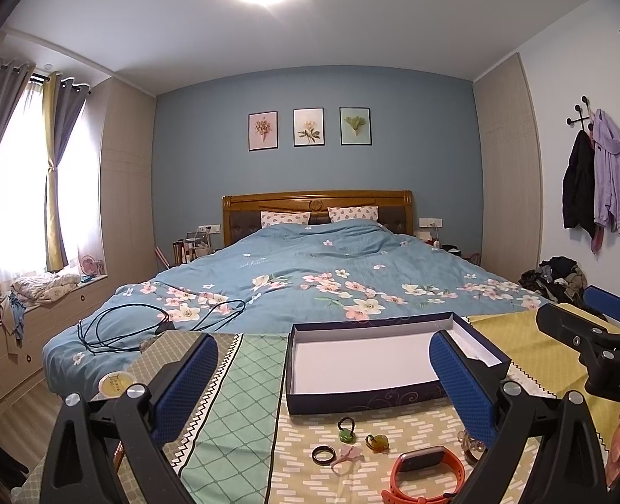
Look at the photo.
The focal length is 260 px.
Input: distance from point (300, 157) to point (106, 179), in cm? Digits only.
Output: 188.0
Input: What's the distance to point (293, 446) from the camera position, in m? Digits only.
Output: 0.209
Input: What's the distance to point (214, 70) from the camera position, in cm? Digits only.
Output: 211.8
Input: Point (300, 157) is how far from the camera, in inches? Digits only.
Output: 95.1
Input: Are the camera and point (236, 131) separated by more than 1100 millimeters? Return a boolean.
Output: true
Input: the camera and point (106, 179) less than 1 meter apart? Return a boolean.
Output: false
